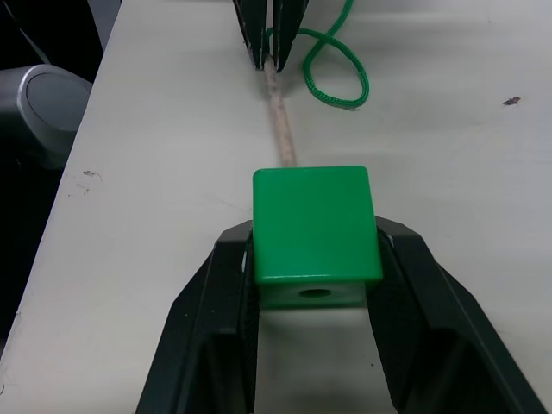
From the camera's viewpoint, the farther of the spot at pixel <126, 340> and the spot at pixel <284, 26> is the spot at pixel <284, 26>.
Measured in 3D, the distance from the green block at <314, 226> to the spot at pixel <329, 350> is 35 millimeters.
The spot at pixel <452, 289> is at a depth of 64 millimeters.
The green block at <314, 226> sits 77 millimeters from the camera.
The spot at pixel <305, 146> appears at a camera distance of 123 millimeters.
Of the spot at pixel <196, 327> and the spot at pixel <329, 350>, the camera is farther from the spot at pixel <329, 350>.
